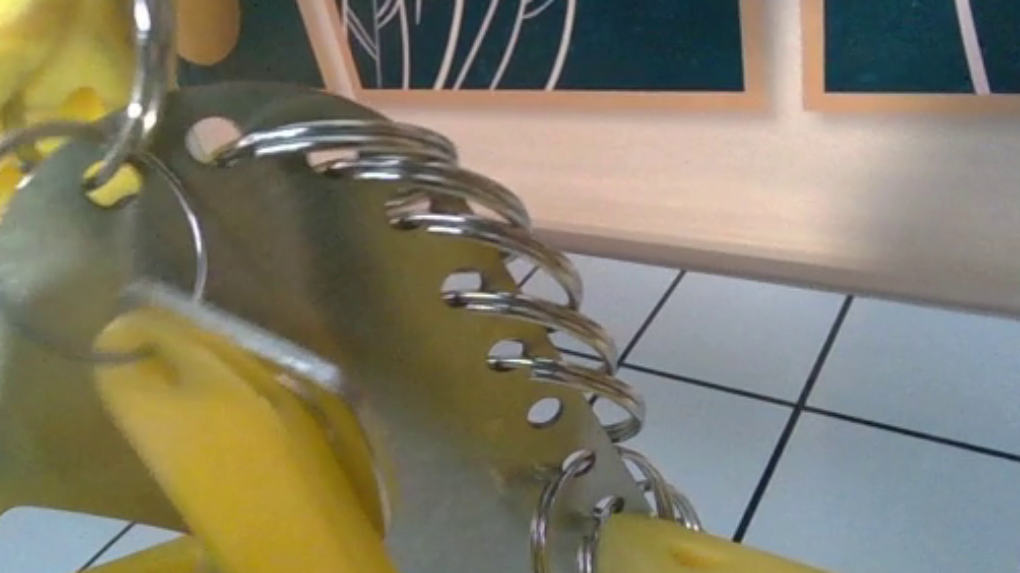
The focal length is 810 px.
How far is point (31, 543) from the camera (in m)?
0.47
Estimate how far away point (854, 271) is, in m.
0.48
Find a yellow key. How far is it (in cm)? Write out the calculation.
Position in the image: (275, 523)
Edge pixels: (219, 570), (370, 467)
Size in pixels = √((370 − 219)² + (570 − 467)²) = 183 px
Actual size ≈ 1.6 cm
Depth = focal length × actual size ÷ size in pixels = 810 × 1.6 ÷ 183 = 7.1 cm
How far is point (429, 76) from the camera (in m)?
0.60
